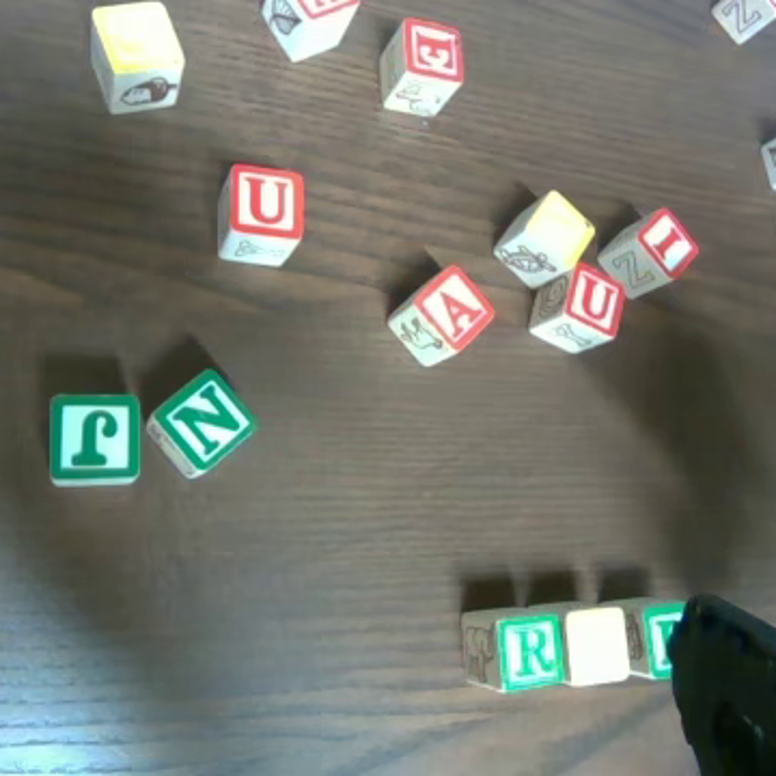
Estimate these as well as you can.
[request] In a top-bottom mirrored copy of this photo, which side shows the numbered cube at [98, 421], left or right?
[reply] Left.
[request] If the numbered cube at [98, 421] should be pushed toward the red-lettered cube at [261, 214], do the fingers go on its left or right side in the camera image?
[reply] Left.
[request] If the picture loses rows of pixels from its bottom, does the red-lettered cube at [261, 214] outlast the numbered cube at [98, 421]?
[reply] Yes.
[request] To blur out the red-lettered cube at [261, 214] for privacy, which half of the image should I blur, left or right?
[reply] Left.
